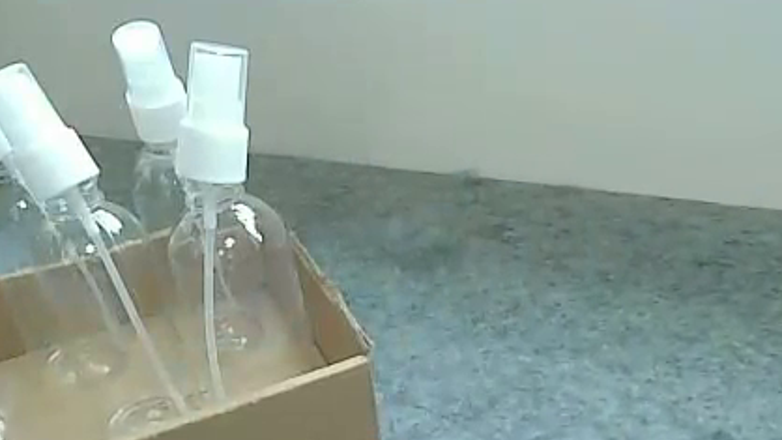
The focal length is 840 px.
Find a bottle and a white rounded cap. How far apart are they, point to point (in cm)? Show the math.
Bottle: pixel (236, 276), depth ≈ 28.5 cm
White rounded cap: pixel (53, 160), depth ≈ 27.0 cm
Difference across the image ≈ 6.6 cm
Depth difference = 28.5 - 27.0 = 1.5 cm
Straight-line distance = √(difference across the image² + depth difference²) = √(6.6² + 1.5²) = 6.8 cm
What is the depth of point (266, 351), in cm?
30.7
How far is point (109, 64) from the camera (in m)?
0.603
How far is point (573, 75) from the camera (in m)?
0.437
